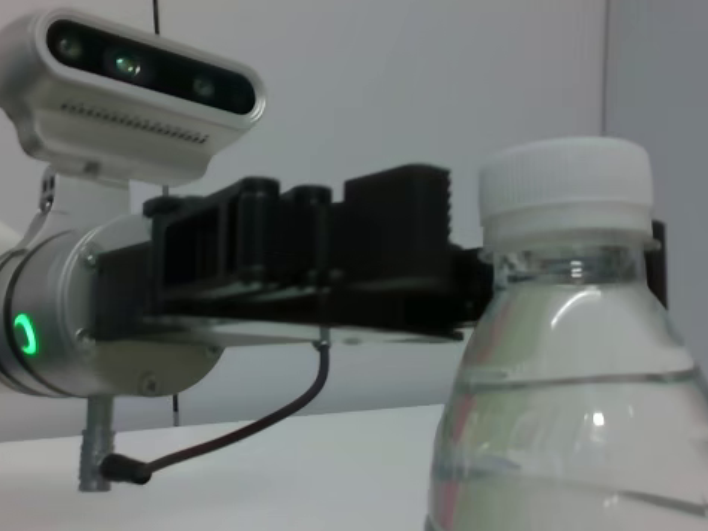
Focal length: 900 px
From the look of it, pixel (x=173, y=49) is 25.1 centimeters from the camera.
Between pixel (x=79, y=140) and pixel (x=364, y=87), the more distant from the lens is pixel (x=364, y=87).
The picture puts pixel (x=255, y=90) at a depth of 26.7 centimeters.
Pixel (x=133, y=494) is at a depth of 58.3 centimeters.
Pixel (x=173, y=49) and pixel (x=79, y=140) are 3.7 centimeters apart.
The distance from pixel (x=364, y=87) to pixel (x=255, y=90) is 48.9 centimeters.
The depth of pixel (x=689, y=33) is 69.4 centimeters.
